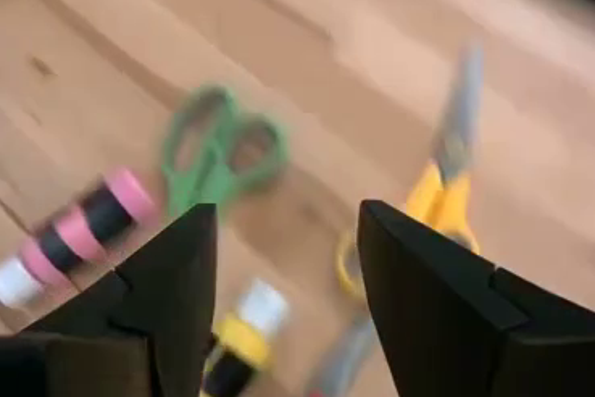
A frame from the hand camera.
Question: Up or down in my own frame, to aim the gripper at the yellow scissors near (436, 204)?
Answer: down

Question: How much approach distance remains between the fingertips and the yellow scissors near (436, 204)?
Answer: 0.177 m

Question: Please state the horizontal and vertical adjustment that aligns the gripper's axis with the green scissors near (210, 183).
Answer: left: 0.034 m / down: 0.080 m

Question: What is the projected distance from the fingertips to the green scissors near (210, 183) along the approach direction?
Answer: 0.197 m

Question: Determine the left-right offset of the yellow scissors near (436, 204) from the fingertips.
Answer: right: 0.098 m

